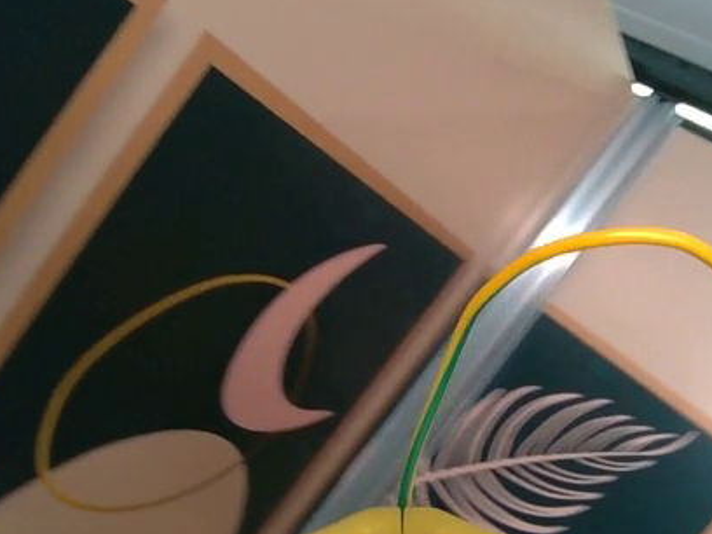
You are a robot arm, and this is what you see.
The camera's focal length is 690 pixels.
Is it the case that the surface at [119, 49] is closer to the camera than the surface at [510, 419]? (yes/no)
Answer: yes
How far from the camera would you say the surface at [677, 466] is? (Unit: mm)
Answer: 535 mm
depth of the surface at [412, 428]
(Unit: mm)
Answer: 631 mm
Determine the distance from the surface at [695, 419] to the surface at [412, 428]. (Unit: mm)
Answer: 242 mm
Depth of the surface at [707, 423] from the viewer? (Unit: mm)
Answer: 533 mm
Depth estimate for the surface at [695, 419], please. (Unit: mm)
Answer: 538 mm
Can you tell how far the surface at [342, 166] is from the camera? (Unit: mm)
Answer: 402 mm
